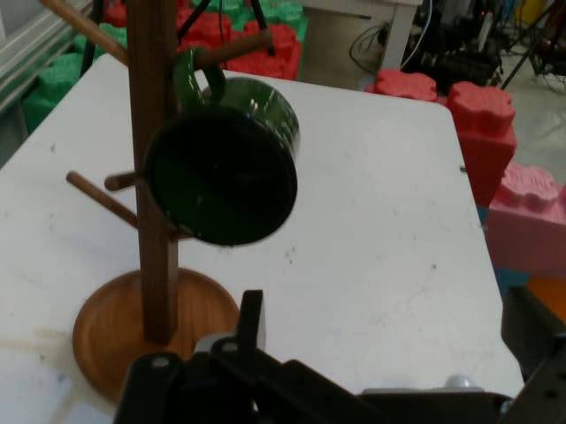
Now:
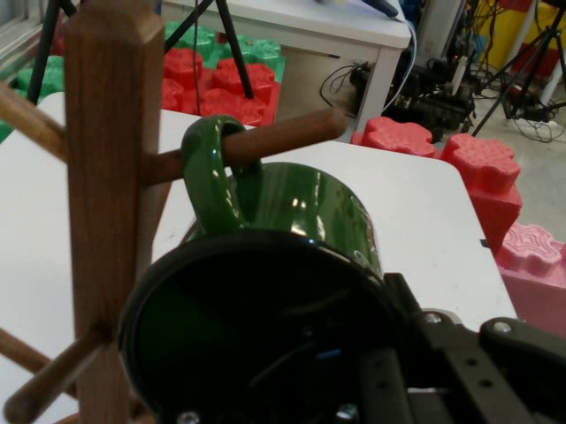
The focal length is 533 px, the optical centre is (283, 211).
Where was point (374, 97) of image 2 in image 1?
[392, 53]
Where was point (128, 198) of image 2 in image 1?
[161, 84]
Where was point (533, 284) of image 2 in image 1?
[532, 220]
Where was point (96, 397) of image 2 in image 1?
[148, 222]
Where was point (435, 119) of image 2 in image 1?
[461, 76]
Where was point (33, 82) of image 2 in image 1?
[87, 46]
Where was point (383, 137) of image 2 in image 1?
[390, 85]
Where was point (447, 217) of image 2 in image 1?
[434, 149]
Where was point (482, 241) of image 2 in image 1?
[461, 168]
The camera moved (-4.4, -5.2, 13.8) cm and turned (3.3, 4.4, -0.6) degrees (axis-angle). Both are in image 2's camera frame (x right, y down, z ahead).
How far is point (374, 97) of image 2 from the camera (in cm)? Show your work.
In image 1: (392, 53)
Lens distortion: small
Corrected for the turn = (392, 53) rotated by (-3.3, -4.4, 0.6) degrees = (350, 89)
Disparity in x = 350 - 374 = -24 px
Pixels from centre = 350 - 283 = 67 px
Depth = (focal length * move right - pixels from centre * move ahead) / disparity = (533 * (-4.4) - 67 * 13.8) / (-24) = (-2345.2 - 924.6) / (-24) = -3269.8 / (-24) = 136.2 cm
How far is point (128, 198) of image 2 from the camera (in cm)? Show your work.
In image 1: (161, 84)
Lens distortion: small
Corrected for the turn = (161, 84) rotated by (-3.3, -4.4, 0.6) degrees = (120, 112)
Disparity in y = 112 - 198 = -86 px
Pixels from centre = 112 - 211 = -99 px
Depth = (focal length * move down - pixels from centre * move ahead) / disparity = (533 * (-5.2) - (-99) * 13.8) / (-86) = (-2771.6 - (-1366.2)) / (-86) = -1405.4 / (-86) = 16.3 cm
